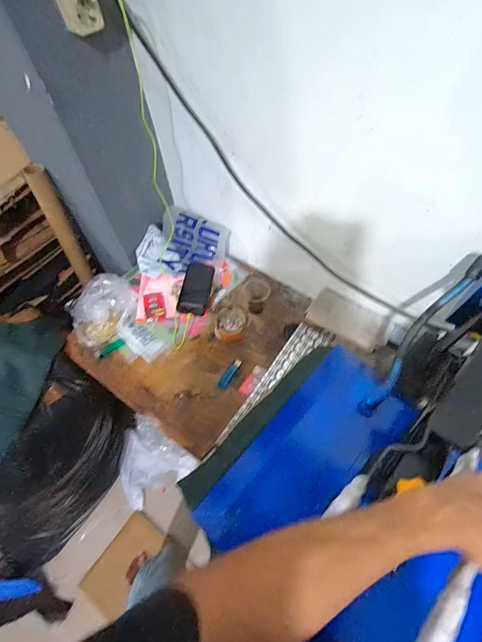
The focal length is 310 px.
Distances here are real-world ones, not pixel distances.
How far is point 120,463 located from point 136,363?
2.512 feet

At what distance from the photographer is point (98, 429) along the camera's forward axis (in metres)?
0.979

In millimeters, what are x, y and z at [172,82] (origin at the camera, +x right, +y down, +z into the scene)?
(-147, -511, 670)

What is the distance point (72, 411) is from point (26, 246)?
2.130 feet

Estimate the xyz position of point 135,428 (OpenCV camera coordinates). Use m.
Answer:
(-0.486, 0.496, 1.444)

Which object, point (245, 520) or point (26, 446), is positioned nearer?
point (245, 520)

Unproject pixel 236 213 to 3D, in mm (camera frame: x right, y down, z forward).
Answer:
(-11, -290, 845)

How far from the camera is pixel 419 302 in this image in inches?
28.01

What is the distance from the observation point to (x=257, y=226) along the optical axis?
2.702 feet

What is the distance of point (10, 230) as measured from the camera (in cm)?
103.6

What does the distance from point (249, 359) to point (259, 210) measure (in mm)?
378

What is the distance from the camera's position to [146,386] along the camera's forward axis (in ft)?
2.615

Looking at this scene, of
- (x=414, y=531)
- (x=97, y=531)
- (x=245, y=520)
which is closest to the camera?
(x=414, y=531)

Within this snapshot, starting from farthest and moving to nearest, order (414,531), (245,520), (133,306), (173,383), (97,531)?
(97,531) → (133,306) → (173,383) → (245,520) → (414,531)

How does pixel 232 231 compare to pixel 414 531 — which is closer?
pixel 414 531

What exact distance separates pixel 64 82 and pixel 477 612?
3.582 ft

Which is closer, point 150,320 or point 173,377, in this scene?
point 173,377

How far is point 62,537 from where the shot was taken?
4.131 feet

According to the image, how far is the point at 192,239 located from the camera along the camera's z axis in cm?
96.6

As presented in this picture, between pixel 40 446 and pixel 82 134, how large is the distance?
2.611 ft

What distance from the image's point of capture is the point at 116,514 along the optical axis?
1300 mm

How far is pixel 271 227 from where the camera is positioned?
31.51 inches

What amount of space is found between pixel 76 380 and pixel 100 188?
1.750 ft
